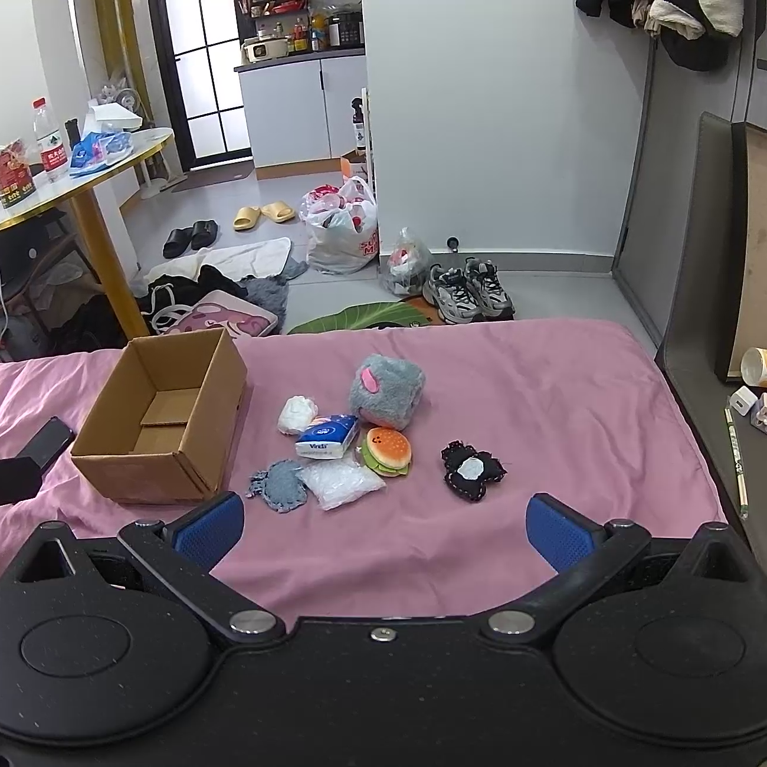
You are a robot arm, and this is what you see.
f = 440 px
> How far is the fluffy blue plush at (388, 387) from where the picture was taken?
Roughly 44cm
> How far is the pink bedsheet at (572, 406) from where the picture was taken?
Roughly 47cm
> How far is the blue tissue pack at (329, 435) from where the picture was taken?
Roughly 43cm
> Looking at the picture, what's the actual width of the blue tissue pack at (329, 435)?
Roughly 5cm
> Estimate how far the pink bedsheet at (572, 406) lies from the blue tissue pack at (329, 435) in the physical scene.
Roughly 27cm
